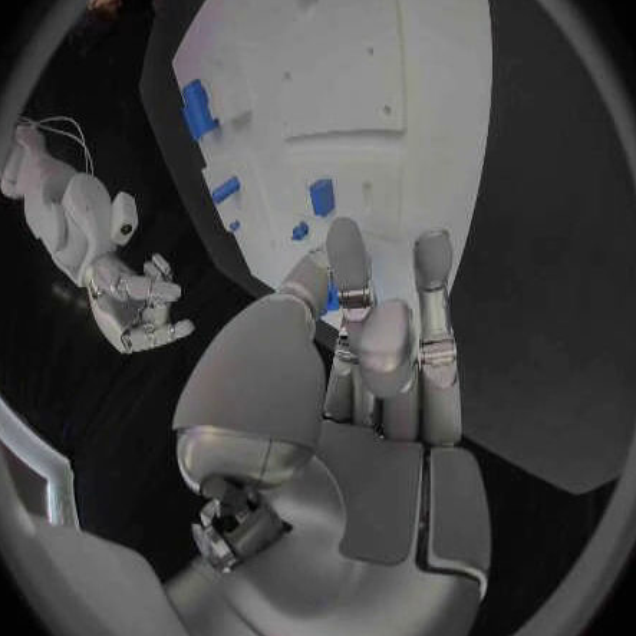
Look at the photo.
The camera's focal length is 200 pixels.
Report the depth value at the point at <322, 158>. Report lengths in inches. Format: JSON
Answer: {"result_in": 5.6}
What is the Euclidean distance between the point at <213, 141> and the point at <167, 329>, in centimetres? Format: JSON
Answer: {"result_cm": 23.3}
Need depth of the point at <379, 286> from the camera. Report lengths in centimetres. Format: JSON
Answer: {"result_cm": 19.3}
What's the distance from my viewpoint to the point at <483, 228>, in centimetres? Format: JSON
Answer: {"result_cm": 10.1}
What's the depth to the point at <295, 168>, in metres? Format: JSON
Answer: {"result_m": 0.166}
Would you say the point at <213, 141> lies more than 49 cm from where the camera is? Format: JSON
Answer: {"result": false}
